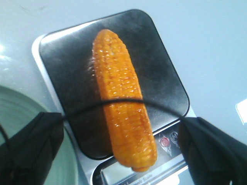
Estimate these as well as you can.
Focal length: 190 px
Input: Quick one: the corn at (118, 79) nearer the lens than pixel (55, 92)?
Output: yep
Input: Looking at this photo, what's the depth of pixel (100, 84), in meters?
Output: 0.173 meters
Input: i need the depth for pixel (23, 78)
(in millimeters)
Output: 219 millimeters
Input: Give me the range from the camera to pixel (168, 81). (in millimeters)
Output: 223 millimeters
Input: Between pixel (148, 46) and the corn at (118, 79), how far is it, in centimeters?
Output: 7.7 centimeters
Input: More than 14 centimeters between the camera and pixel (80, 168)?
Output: yep
